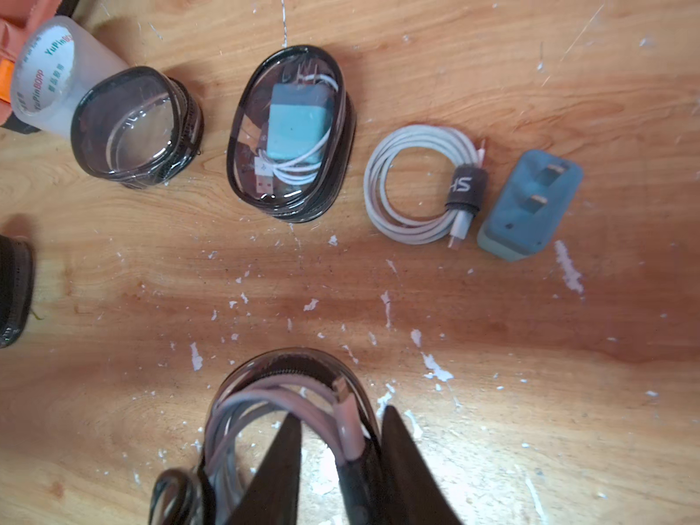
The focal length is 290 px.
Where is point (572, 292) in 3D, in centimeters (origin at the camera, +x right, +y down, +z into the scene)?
(12.2, 1.5, 16.5)

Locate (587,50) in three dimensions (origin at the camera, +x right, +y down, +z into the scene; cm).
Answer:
(14.1, -11.8, 17.6)

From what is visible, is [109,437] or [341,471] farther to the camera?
[109,437]

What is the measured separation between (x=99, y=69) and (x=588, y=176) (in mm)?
390

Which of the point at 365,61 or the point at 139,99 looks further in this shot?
the point at 139,99

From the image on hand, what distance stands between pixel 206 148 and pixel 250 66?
0.075 metres

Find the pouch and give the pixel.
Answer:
[250,376]

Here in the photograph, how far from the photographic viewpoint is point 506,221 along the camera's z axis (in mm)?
136

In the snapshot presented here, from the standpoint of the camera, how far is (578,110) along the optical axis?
0.174 metres

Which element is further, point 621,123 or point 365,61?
point 365,61

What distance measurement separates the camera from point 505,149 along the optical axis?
0.183 meters

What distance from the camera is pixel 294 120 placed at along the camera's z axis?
0.626 ft

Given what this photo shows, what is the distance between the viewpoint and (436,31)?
0.203 metres

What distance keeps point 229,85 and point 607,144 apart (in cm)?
27.5

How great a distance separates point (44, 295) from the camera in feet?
0.927

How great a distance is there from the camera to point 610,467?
0.500 ft

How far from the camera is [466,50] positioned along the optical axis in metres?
0.196

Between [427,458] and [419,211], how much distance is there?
5.48 inches
